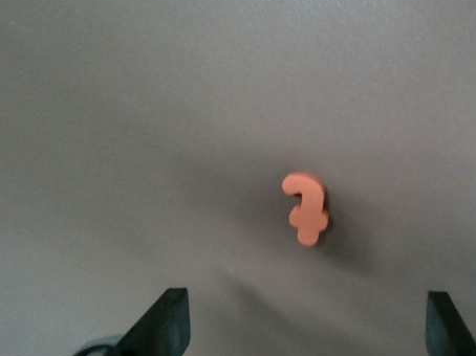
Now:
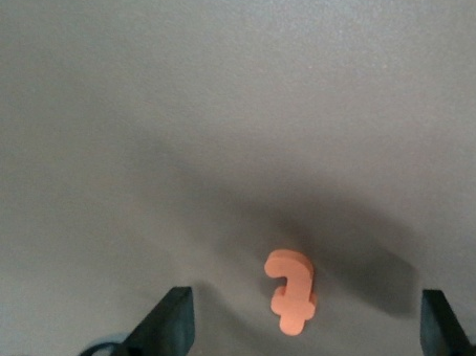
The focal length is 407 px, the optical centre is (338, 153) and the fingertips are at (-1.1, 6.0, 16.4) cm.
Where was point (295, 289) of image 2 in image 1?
[309, 204]
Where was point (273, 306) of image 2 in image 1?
[291, 220]
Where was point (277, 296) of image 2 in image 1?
[294, 211]
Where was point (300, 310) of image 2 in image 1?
[314, 222]
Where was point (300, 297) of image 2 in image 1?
[314, 210]
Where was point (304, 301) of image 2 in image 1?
[318, 213]
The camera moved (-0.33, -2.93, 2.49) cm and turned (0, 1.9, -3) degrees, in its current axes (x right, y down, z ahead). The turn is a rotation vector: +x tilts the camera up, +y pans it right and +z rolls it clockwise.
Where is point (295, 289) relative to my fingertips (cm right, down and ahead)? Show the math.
Match in image 1: (309, 204)
Lens distortion: small
Corrected for the turn = (309, 204) rotated by (0, -1.9, 3) degrees = (293, 202)
Disparity in y = 202 - 289 = -87 px
Pixels from centre = 202 - 153 = 49 px
Depth = (focal length × move down - pixels from centre × move ahead) / disparity = (407 × (-2.93) - 49 × 2.49) / (-87) = (-1192.51 - 122.01) / (-87) = -1314.52 / (-87) = 15.1 cm
Right of the camera = (x - centre x) × depth / focal length = (295 - 338) × 15.1 / 407 = -1.6 cm
Down from the camera = (y - centre y) × depth / focal length = (289 - 153) × 15.1 / 407 = 5.0 cm
From the fingertips = (right, down, depth) - fingertips = (-1.6, 5.0, 15.1) - (-1.1, 6.0, 16.4) = (-0.5, -1.0, -1.3) cm
Would the fingertips close on that exact spot? maybe
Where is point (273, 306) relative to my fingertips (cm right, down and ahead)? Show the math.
Match in image 1: (291, 220)
Lens distortion: small
Corrected for the turn = (291, 220) rotated by (0, -1.9, 3) degrees = (274, 217)
Disparity in y = 217 - 306 = -89 px
Pixels from centre = 217 - 153 = 64 px
Depth = (focal length × move down - pixels from centre × move ahead) / disparity = (407 × (-2.93) - 64 × 2.49) / (-89) = (-1192.51 - 159.36) / (-89) = -1351.87 / (-89) = 15.2 cm
Right of the camera = (x - centre x) × depth / focal length = (273 - 338) × 15.2 / 407 = -2.4 cm
Down from the camera = (y - centre y) × depth / focal length = (306 - 153) × 15.2 / 407 = 5.7 cm
From the fingertips = (right, down, depth) - fingertips = (-2.4, 5.7, 15.2) - (-1.1, 6.0, 16.4) = (-1.3, -0.3, -1.2) cm
Would the fingertips close on that exact spot? yes
